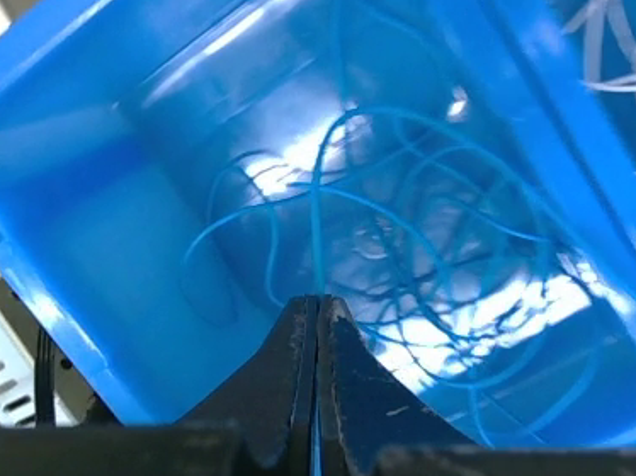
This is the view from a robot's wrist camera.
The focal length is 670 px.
**Question:** which is nearer, pixel (339, 38) or pixel (366, 359)
**Answer:** Pixel (366, 359).

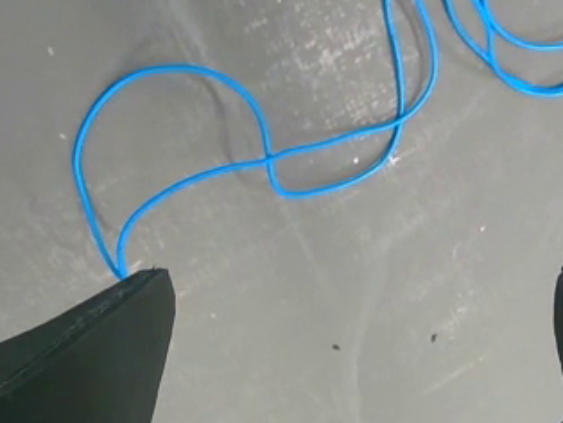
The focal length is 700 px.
**Question:** which is nearer, pixel (67, 83) or pixel (459, 95)
**Answer:** Pixel (67, 83).

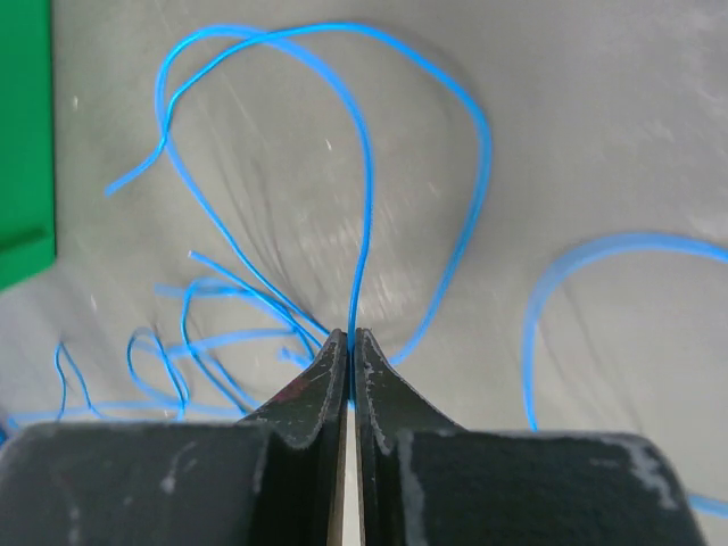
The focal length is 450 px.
**Question:** which is nearer, pixel (456, 341) or pixel (203, 274)
**Answer:** Pixel (456, 341).

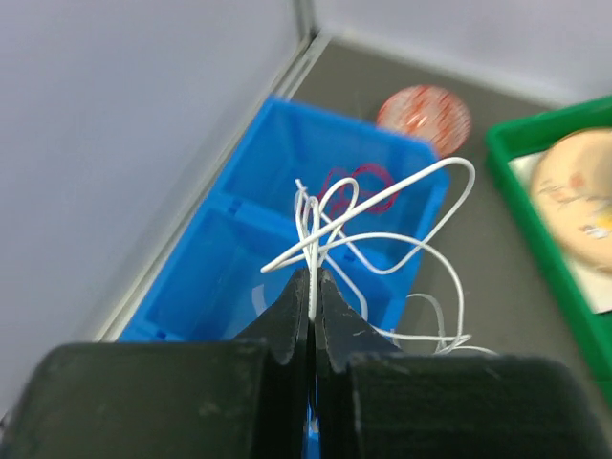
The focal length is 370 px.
**Question:** which is nearer, pixel (28, 32) or pixel (166, 159)
**Answer:** Pixel (28, 32).

